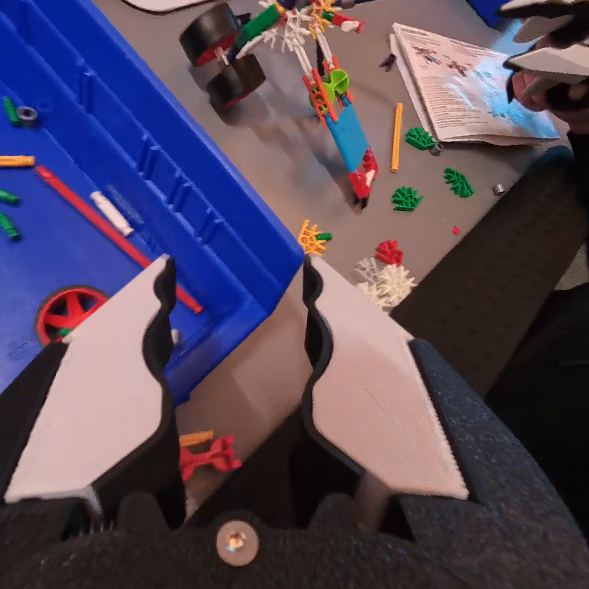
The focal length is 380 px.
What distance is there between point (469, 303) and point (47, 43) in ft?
1.113

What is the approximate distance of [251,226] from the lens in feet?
0.567

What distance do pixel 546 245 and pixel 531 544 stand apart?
1.404 ft

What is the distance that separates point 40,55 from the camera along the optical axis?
0.185 meters

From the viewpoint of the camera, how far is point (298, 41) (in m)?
0.256

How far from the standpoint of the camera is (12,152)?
21.1 cm

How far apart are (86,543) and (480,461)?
0.063 m

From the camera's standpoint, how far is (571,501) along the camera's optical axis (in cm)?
26.5

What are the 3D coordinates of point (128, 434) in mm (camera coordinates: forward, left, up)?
(66, 31, -26)

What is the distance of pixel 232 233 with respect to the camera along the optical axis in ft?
0.594

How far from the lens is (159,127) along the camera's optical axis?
168mm

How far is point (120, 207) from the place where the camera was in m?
0.225

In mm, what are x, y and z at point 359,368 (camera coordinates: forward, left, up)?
(87, -13, -16)

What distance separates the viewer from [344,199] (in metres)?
0.336

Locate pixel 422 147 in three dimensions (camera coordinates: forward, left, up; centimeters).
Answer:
(40.3, -12.3, 14.8)

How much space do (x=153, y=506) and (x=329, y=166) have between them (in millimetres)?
322
